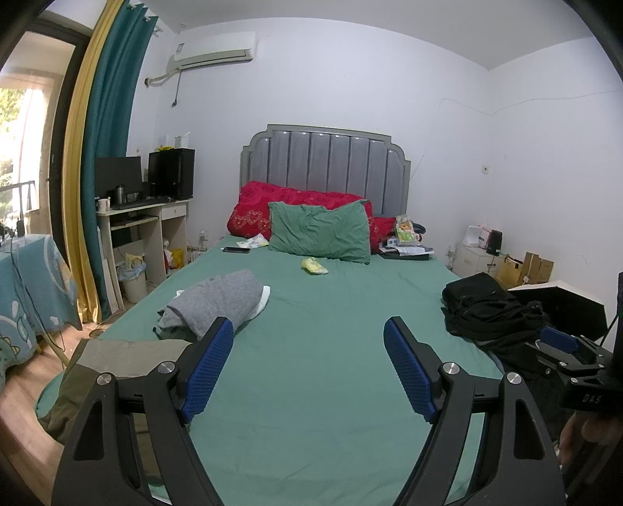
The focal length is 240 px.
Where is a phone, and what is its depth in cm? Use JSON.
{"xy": [230, 248], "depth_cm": 141.7}
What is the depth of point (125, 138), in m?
1.364
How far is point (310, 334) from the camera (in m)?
0.687
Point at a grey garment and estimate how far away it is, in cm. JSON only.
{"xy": [230, 296], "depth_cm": 65.9}
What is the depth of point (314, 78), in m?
1.715
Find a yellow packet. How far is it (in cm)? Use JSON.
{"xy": [310, 264], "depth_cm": 117.9}
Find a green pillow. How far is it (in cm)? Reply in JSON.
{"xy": [303, 231], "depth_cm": 144.8}
